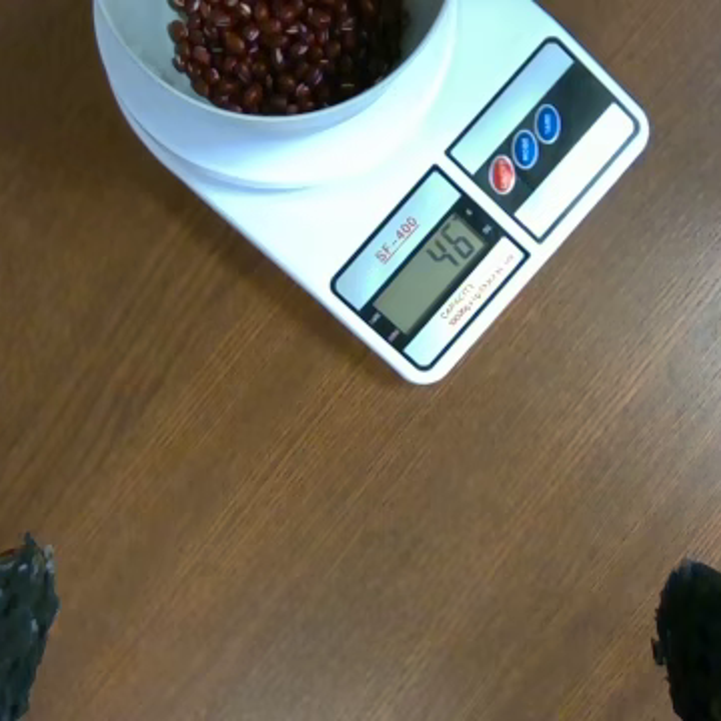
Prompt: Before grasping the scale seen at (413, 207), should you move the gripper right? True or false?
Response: true

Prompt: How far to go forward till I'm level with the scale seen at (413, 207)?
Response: Still 7.9 in.

